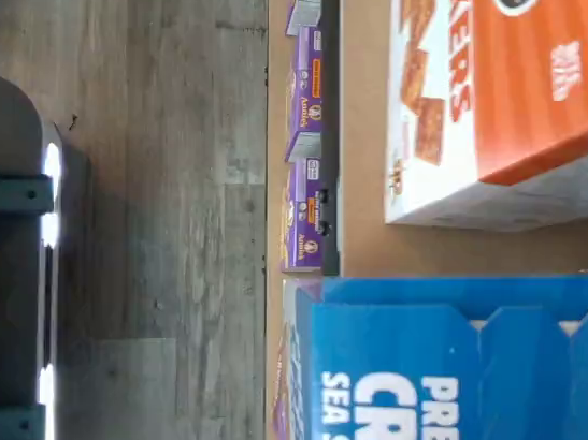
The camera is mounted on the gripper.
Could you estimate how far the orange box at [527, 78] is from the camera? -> About 178 mm from the camera.
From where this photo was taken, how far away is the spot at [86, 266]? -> I'd estimate 1021 mm.
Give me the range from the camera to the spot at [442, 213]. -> Its depth is about 286 mm.
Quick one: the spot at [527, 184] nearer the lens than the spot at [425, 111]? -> Yes
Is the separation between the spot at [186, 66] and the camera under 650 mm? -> No
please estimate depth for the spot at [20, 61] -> Roughly 1046 mm from the viewpoint.
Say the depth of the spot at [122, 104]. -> I'd say 1054 mm.
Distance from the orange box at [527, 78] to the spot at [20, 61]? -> Close to 1019 mm.
